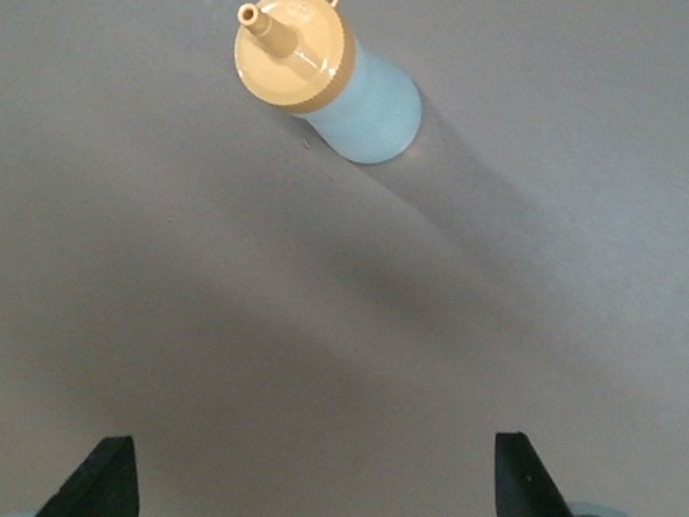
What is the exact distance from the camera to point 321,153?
42.8 cm

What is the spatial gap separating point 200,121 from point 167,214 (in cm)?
7.5

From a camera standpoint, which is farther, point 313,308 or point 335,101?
point 313,308

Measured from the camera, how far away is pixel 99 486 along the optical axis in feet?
0.432

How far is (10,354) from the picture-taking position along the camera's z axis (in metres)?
0.511

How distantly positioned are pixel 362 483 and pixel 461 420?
8.3cm

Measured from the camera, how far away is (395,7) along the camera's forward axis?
409mm

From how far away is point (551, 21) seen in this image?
380 millimetres

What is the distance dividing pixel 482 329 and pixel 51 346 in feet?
1.122

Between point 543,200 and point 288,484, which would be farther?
point 288,484

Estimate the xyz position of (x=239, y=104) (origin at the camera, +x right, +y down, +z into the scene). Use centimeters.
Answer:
(-7.7, -11.4, 44.5)

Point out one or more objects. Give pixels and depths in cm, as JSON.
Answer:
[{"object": "sauce bottle", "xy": [323, 85], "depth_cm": 26.5}]

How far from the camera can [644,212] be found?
369mm

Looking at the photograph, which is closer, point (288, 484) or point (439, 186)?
point (439, 186)

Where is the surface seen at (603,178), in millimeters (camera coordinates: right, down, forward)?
(162, -50, 375)

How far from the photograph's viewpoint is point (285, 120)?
435 mm

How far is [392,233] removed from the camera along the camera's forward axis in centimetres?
41.5

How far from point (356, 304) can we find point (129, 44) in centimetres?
27.0
